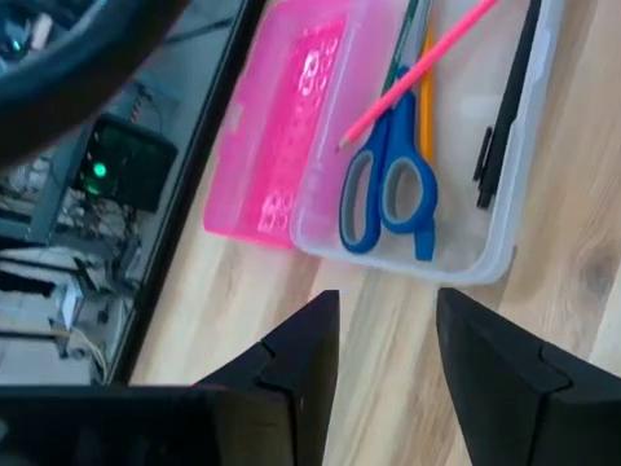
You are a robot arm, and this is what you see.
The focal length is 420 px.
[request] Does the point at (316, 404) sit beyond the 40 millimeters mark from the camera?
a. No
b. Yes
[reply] b
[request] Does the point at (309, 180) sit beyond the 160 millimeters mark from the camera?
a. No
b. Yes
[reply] b
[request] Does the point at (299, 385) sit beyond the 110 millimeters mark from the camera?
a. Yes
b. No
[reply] b
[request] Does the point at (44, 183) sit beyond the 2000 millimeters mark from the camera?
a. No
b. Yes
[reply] b
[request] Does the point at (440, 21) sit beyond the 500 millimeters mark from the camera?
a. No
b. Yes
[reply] a
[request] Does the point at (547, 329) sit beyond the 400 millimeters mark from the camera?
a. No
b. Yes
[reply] a
